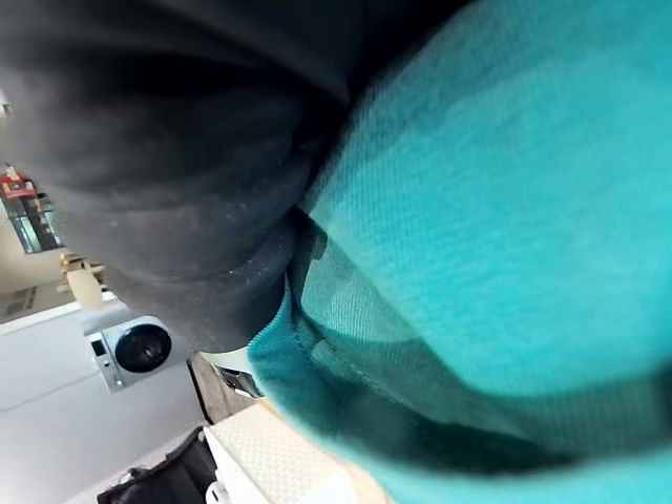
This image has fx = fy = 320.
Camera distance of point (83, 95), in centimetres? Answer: 5.0
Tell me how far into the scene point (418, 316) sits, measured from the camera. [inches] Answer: 2.8
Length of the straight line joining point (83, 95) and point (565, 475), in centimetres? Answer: 11.0
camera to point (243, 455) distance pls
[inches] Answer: 22.6
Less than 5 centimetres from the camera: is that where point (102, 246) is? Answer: no
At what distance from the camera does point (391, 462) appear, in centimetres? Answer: 7.7
